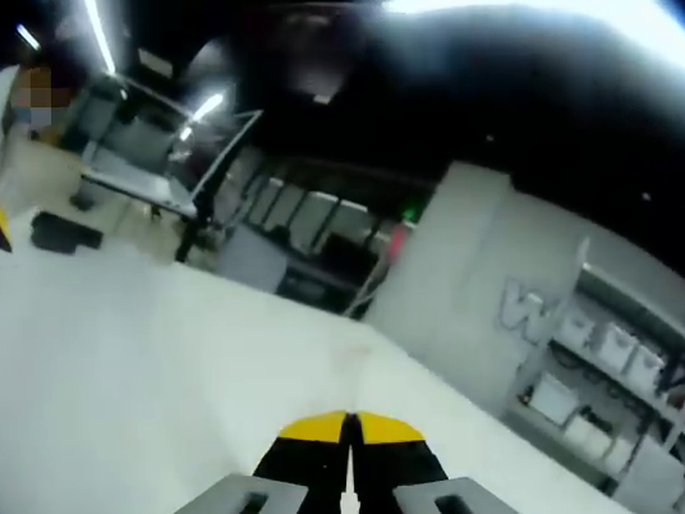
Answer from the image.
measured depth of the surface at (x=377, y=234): 367cm
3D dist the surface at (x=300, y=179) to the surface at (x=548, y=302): 427cm
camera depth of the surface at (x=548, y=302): 200cm
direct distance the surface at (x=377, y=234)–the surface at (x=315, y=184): 161cm
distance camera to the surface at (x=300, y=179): 478cm
